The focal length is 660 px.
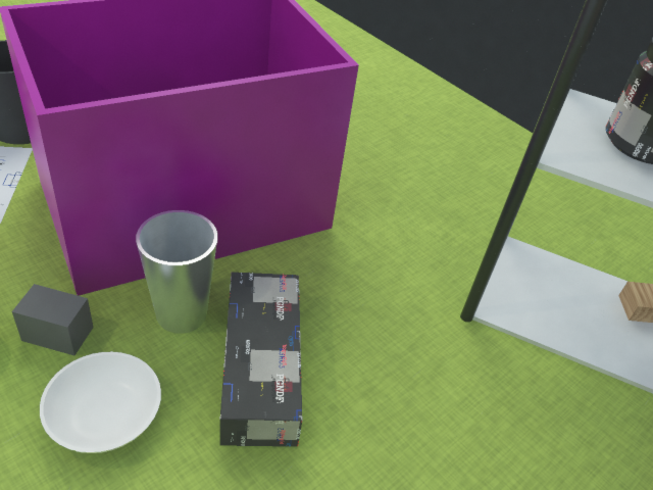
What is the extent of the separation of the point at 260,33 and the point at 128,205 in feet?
0.971

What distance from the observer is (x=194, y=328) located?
66.4cm

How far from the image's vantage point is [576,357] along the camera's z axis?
691mm

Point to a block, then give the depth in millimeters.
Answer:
(53, 320), 602 millimeters

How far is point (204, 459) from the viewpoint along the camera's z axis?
568mm

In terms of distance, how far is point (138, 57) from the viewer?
29.33 inches

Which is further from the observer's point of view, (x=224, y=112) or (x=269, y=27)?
(x=269, y=27)

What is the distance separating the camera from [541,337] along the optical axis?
2.316 ft

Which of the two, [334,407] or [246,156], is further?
[246,156]

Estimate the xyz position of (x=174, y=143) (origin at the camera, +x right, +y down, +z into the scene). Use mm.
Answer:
(-140, -94, 609)

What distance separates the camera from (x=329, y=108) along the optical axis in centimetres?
66.9

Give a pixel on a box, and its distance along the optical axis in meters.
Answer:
(262,362), 0.594 meters

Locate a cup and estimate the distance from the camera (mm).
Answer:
(178, 281), 596 mm

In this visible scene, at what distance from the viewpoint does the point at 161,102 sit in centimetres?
57.4

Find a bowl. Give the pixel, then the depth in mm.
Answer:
(100, 402), 592 mm

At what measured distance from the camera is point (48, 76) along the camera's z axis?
2.333 feet

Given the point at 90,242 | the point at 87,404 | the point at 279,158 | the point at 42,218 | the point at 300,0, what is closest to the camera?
the point at 87,404

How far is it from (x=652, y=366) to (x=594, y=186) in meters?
0.249

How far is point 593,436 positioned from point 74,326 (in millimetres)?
503

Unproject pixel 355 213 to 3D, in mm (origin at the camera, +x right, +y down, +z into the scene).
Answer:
(37, -39, 825)

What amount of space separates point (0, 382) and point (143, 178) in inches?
8.92
